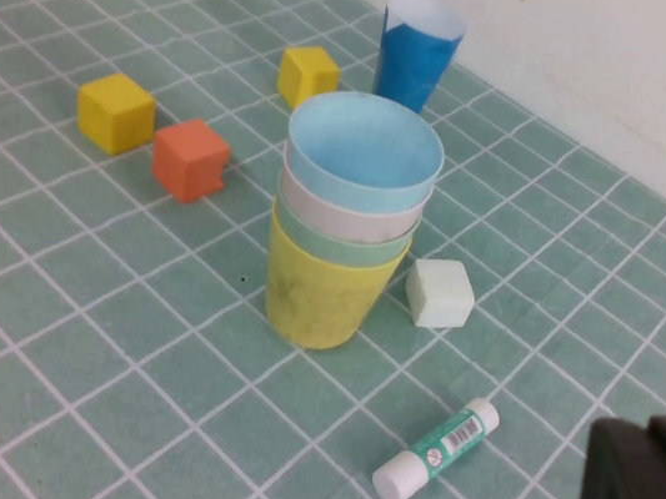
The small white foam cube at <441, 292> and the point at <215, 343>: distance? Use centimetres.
15.1
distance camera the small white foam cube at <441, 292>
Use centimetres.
49.7
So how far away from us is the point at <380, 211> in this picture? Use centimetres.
36.2
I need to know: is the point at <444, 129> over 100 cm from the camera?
No
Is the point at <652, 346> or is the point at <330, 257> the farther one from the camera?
point at <652, 346>
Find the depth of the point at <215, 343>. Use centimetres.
46.4
